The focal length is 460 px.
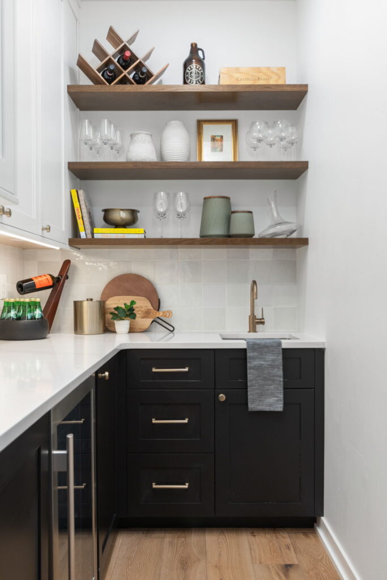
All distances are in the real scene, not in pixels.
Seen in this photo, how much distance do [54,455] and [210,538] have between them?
1.33 m

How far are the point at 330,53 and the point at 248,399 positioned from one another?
1605 millimetres

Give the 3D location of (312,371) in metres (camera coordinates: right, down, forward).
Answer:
(0.56, 0.38, 2.14)

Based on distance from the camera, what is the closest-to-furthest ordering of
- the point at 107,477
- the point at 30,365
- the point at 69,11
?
the point at 30,365
the point at 107,477
the point at 69,11

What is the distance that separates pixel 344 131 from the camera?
1.83m

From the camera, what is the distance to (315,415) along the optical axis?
84.0 inches

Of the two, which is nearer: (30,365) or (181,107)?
(30,365)

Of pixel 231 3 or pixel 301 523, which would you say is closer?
pixel 301 523

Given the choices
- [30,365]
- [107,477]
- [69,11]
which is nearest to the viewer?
[30,365]

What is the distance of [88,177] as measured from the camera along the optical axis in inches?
104

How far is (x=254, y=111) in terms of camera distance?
274 cm

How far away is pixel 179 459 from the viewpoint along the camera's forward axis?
7.00 ft

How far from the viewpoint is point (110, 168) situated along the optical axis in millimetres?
2461

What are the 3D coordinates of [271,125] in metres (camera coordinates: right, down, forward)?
(0.46, -0.98, 2.71)

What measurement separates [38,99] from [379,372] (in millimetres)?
1704

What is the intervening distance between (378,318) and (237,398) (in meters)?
0.89

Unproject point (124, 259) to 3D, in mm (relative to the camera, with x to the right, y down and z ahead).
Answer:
(-410, -185, 2725)

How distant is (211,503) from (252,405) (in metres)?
0.50

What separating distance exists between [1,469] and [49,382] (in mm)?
388

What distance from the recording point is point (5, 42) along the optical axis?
1.53m

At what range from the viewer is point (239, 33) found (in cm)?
275

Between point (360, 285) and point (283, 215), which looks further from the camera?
point (283, 215)

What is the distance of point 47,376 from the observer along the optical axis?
4.04 ft
